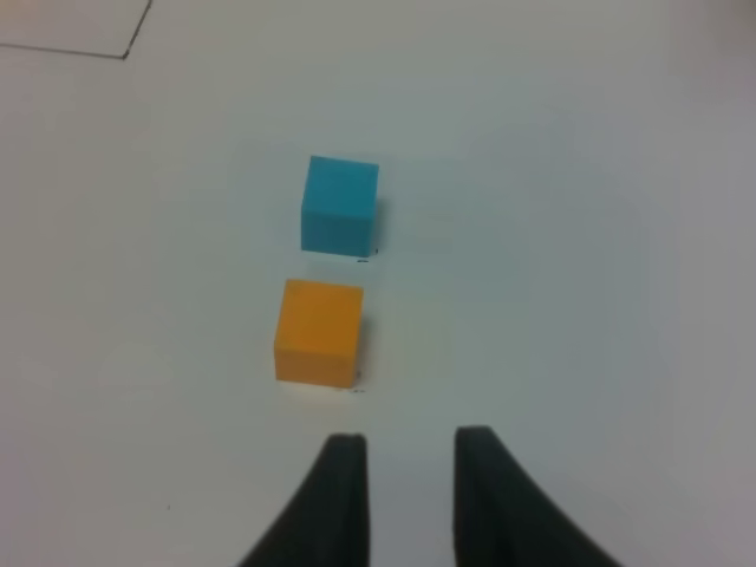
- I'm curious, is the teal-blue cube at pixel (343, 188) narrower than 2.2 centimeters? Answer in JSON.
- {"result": false}
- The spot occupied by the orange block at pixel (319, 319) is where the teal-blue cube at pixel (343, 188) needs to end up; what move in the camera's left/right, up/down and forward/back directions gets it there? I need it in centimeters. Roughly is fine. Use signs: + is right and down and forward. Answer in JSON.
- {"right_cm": -1, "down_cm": 7, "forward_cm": -5}
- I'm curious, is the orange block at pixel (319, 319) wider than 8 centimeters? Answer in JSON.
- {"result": false}
